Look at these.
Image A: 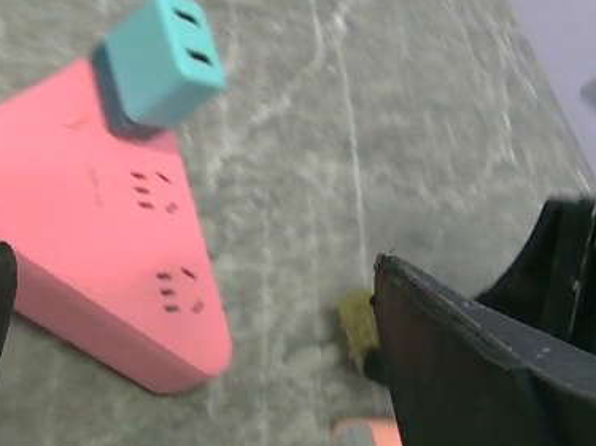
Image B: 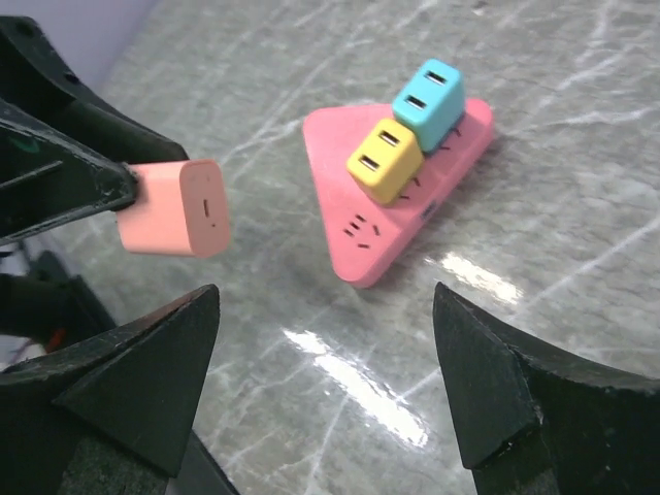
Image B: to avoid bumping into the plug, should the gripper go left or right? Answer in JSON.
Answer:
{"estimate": "left"}
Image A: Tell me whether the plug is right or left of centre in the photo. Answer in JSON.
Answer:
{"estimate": "left"}
